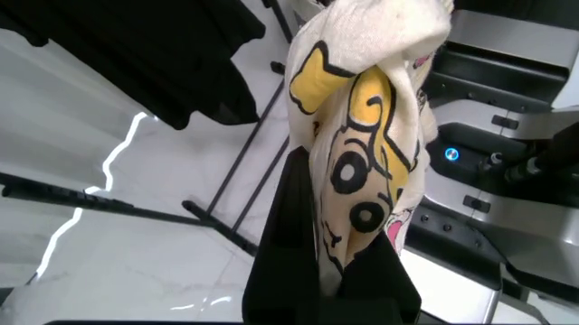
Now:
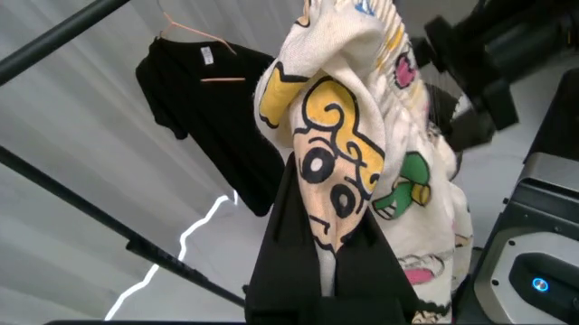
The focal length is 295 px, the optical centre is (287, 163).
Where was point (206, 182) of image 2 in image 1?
[116, 102]
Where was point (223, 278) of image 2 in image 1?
[159, 198]
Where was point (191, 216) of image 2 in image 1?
[108, 141]
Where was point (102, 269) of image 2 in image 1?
[15, 216]
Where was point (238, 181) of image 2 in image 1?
[139, 93]
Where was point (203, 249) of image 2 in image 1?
[130, 173]
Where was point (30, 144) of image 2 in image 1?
out of view
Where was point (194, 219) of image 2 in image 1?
[112, 145]
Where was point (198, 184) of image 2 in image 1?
[105, 104]
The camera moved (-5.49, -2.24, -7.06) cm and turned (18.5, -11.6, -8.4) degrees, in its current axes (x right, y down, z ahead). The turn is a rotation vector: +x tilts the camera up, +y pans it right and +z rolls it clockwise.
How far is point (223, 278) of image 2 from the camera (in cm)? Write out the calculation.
In image 1: (159, 198)
Lens distortion: small
With the camera's turn undone = (159, 198) rotated by (-18.5, 11.6, 8.4) degrees = (207, 280)
Disparity in x = 207 - 223 = -16 px
Pixels from centre = 207 - 287 = -80 px
Depth = (focal length * move right - pixels from centre * move ahead) / disparity = (295 * (-5.49) - (-80) * (-7.06)) / (-16) = (-1619.55 - 564.8) / (-16) = -2184.35 / (-16) = 136.5 cm
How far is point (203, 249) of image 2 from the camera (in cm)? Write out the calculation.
In image 1: (130, 173)
Lens distortion: small
With the camera's turn undone = (130, 173) rotated by (-18.5, 11.6, 8.4) degrees = (188, 249)
Disparity in x = 188 - 203 = -15 px
Pixels from centre = 188 - 287 = -99 px
Depth = (focal length * move right - pixels from centre * move ahead) / disparity = (295 * (-5.49) - (-99) * (-7.06)) / (-15) = (-1619.55 - 698.94) / (-15) = -2318.49 / (-15) = 154.6 cm
